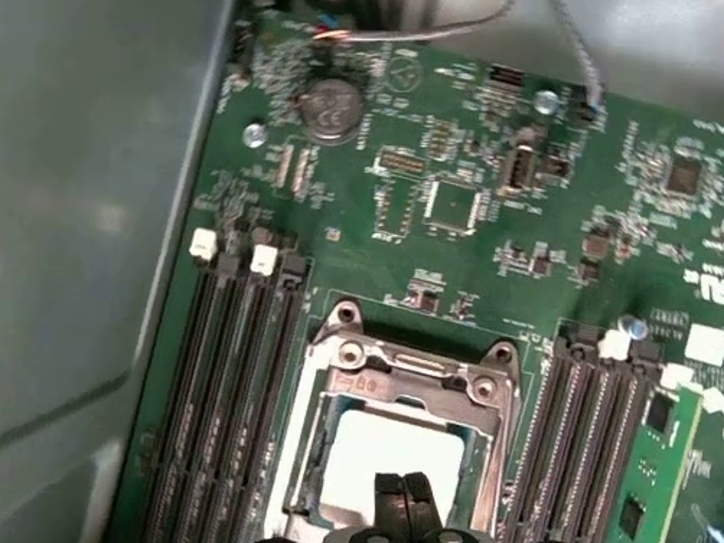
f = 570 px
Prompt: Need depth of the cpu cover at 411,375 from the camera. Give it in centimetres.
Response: around 19.4 cm

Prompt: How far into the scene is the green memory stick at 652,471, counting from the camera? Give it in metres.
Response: around 0.176 m

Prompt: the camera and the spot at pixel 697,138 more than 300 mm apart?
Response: no

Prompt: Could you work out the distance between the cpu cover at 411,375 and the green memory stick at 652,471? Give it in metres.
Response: around 0.080 m

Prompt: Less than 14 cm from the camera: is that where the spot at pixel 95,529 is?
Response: no

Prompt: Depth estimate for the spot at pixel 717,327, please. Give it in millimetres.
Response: around 195 mm

